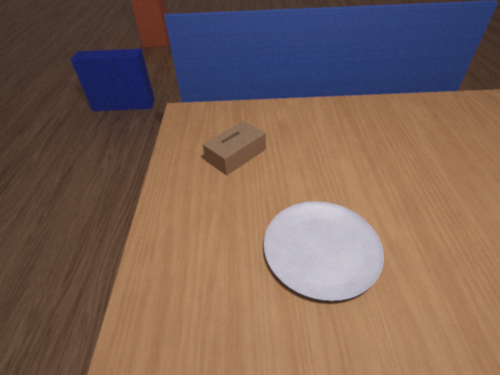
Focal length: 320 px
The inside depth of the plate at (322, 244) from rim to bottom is 0.014 m.
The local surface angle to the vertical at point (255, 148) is 0 deg.
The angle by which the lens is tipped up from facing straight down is 45 deg.
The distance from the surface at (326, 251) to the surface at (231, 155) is 0.290 m.
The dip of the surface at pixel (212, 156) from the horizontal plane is 89 deg.
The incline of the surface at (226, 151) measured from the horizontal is 0 deg.
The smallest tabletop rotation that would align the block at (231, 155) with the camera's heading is 47 deg.
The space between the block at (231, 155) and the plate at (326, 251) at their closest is 0.171 m.
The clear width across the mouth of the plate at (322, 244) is 0.206 m.
